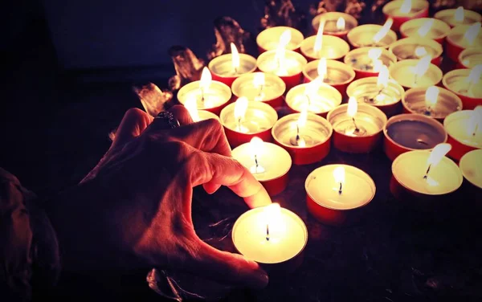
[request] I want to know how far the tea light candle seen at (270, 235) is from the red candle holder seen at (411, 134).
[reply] approx. 14.5 cm
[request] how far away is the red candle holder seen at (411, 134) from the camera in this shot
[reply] approx. 51.9 cm
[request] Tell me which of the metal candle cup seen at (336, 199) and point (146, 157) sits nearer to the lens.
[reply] point (146, 157)
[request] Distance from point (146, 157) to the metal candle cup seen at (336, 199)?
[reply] approx. 16.2 cm
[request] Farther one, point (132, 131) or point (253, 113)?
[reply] point (253, 113)
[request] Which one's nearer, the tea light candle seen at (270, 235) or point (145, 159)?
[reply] point (145, 159)
